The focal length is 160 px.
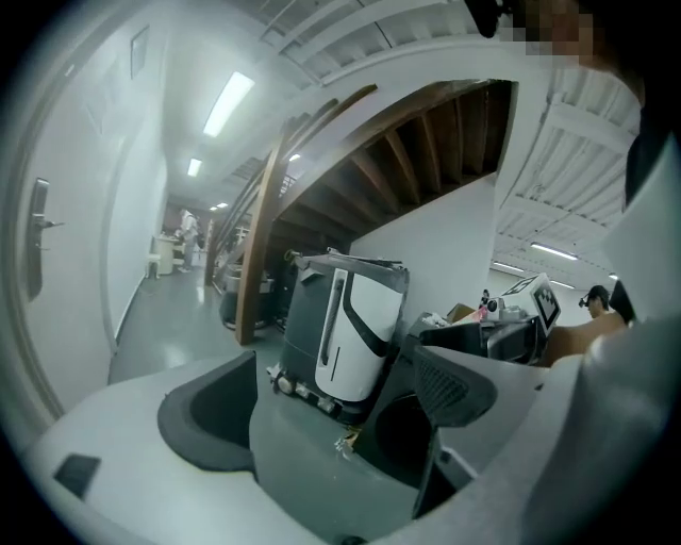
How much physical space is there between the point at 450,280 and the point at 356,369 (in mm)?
1445

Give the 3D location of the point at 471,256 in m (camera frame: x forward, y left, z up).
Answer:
(1.446, -1.462, 0.191)

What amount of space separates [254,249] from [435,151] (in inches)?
70.69

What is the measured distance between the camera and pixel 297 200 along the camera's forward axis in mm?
1231

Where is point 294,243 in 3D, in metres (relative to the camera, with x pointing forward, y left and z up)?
(1.911, 0.528, 0.372)

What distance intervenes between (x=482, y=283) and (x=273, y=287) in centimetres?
238.5

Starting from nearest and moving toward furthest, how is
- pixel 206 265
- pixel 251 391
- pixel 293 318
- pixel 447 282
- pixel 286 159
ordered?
pixel 251 391 < pixel 293 318 < pixel 286 159 < pixel 447 282 < pixel 206 265

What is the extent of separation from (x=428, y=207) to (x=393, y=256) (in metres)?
0.741

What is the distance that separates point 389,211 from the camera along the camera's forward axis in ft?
6.099

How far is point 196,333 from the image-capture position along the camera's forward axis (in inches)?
50.99

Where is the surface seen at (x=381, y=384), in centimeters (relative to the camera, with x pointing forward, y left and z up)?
(92.8, -29.4, -74.3)

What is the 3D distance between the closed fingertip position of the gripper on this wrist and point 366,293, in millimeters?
719

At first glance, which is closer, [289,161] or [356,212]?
[289,161]

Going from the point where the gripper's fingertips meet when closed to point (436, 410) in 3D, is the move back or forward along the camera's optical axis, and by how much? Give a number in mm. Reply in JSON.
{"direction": "back", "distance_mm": 57}

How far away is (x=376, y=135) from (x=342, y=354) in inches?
52.73

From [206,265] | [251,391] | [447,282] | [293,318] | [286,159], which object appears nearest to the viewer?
[251,391]

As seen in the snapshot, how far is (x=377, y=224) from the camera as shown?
2047mm

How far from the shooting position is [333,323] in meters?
0.859

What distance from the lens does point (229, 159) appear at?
211.4cm

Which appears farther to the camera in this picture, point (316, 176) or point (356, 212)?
point (356, 212)

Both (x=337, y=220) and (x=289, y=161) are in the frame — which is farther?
(x=337, y=220)

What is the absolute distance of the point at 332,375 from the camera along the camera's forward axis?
2.779ft

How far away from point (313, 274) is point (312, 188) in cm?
70.1

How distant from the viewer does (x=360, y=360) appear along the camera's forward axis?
80.0 centimetres

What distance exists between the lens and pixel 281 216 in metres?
1.384

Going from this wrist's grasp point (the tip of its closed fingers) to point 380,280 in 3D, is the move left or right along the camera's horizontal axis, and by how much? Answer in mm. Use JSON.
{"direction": "right", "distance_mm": 215}

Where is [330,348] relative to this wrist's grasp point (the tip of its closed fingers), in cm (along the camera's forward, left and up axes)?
(74.9, 4.7, -37.2)
